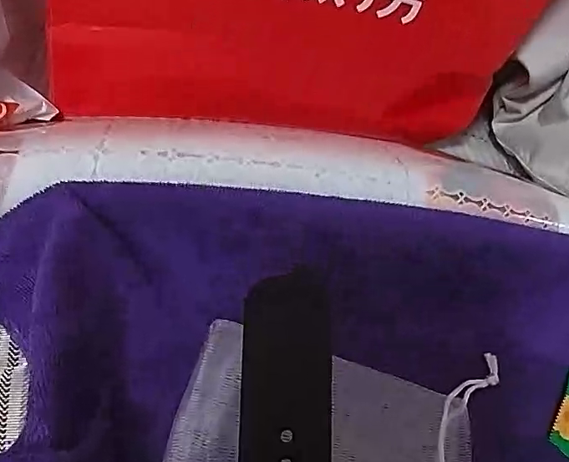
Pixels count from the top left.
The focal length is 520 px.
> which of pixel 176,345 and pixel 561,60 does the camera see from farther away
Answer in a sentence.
Between pixel 176,345 and pixel 561,60, the more distant from the lens is pixel 561,60.
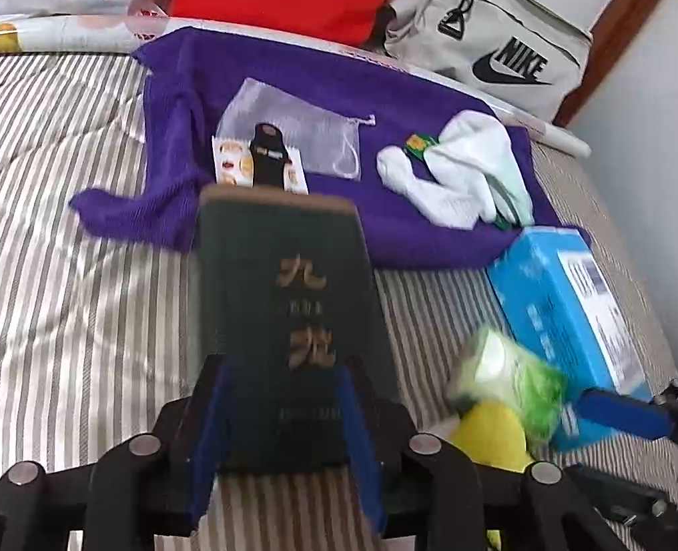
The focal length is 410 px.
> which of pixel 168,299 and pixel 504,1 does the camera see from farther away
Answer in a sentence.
Between pixel 168,299 and pixel 504,1, the more distant from the lens is pixel 504,1.
